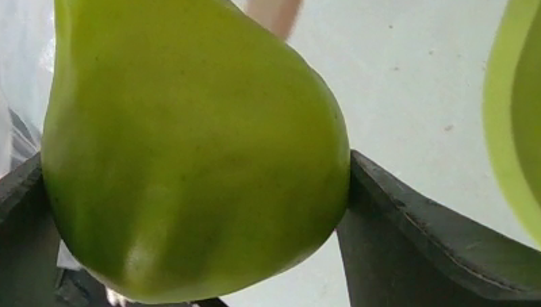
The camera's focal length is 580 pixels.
Q1. For this image, determine the depth of pixel (153, 48). A rough figure will do.
A1. 10 centimeters from the camera.

Q2. How far away from the viewer does pixel (245, 123) sit? A rough figure will do.
A2. Roughly 10 centimeters.

Q3. Estimate depth: pixel (517, 213). A rough figure will do.
A3. The depth is 18 centimeters.

